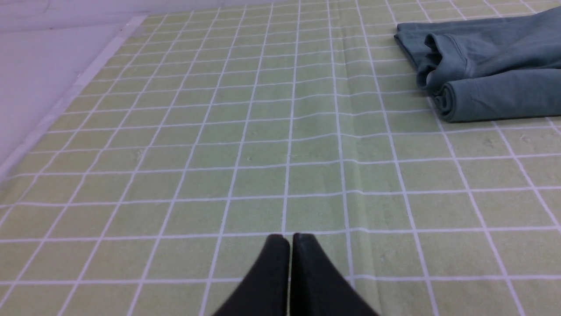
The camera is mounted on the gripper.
The range from the camera to point (175, 30) is 663 mm.
The camera is separated from point (147, 109) by 464 mm.
From the viewpoint of this photo, point (295, 221) is 302 mm away.
The camera is separated from point (374, 272) by 258 mm.
